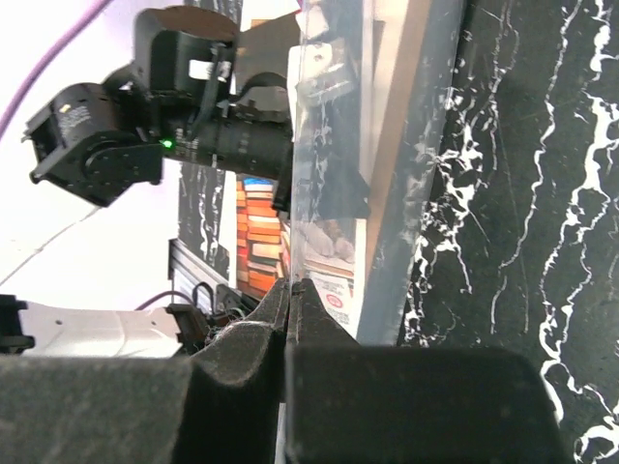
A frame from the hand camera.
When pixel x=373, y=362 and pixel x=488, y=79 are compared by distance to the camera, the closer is pixel x=373, y=362.
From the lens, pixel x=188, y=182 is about 810 millimetres away.
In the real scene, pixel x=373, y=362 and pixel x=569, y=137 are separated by 335 millimetres, point to point.
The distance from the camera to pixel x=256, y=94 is 391 millimetres.
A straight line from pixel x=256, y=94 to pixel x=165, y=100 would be 103 millimetres long.
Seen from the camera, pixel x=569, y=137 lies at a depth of 302 millimetres.
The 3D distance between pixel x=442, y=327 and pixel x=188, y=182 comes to 577 millimetres.
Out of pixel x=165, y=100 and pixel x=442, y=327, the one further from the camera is pixel x=442, y=327.
